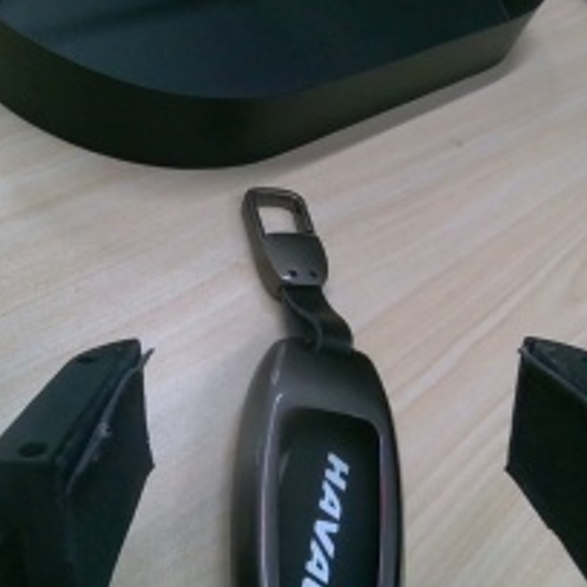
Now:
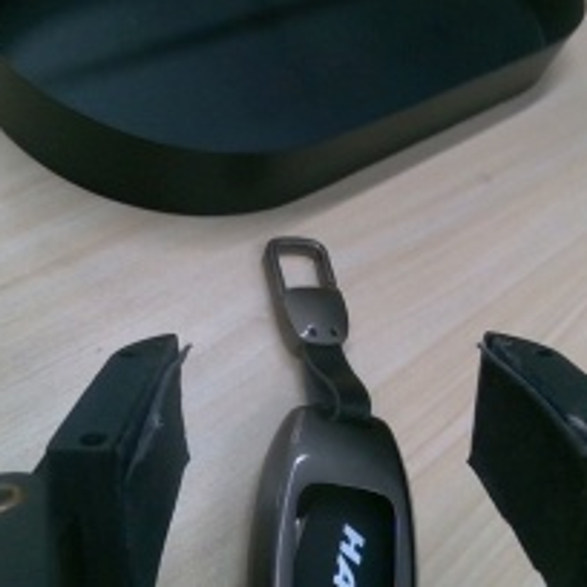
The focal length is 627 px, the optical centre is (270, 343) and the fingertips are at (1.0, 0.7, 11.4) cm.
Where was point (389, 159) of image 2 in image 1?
[364, 122]
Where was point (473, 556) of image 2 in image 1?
[456, 490]
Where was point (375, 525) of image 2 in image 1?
[359, 450]
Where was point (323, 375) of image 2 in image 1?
[305, 312]
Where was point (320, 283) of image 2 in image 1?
[299, 230]
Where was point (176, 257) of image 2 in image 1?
[155, 205]
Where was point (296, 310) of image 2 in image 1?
[276, 255]
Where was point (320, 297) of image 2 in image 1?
[300, 243]
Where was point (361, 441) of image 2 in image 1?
[343, 372]
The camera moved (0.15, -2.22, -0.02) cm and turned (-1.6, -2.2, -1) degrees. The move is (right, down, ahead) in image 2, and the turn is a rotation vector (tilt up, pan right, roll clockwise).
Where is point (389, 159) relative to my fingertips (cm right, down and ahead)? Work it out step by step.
Match in image 1: (364, 122)
Lens distortion: small
Corrected for the turn = (364, 122) rotated by (1.6, 2.2, 1) degrees = (394, 102)
Shift in y = 102 − 159 = -57 px
Pixels from centre = 102 − 343 = -241 px
Depth = (focal length × move down − pixels from centre × move ahead) ÷ shift = (627 × (-2.22) − (-241) × (-0.02)) ÷ (-57) = (-1391.94 − 4.82) ÷ (-57) = -1396.76 ÷ (-57) = 24.5 cm
Right of the camera = (x − centre x) × depth ÷ focal length = (389 − 270) × 24.5 ÷ 627 = 4.6 cm
Down from the camera = (y − centre y) × depth ÷ focal length = (159 − 343) × 24.5 ÷ 627 = -7.2 cm
From the fingertips = (right, down, depth) − fingertips = (4.6, -7.2, 24.5) − (1.0, 0.7, 11.4) = (3.6, -7.9, 13.1) cm
Would the fingertips close on that exact spot? no
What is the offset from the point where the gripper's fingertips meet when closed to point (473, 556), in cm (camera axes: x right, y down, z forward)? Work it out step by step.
Match in image 1: (456, 490)
Lens distortion: small
Corrected for the turn = (456, 490) rotated by (1.6, 2.2, 1) degrees = (479, 477)
Shift in y = 477 − 556 = -79 px
Pixels from centre = 477 − 343 = 134 px
Depth = (focal length × move down − pixels from centre × move ahead) ÷ shift = (627 × (-2.22) − 134 × (-0.02)) ÷ (-79) = (-1391.94 − (-2.68)) ÷ (-79) = -1389.26 ÷ (-79) = 17.6 cm
Right of the camera = (x − centre x) × depth ÷ focal length = (473 − 270) × 17.6 ÷ 627 = 5.7 cm
Down from the camera = (y − centre y) × depth ÷ focal length = (556 − 343) × 17.6 ÷ 627 = 6.0 cm
From the fingertips = (right, down, depth) − fingertips = (5.7, 6.0, 17.6) − (1.0, 0.7, 11.4) = (4.7, 5.3, 6.2) cm
Would the fingertips close on that exact spot? no
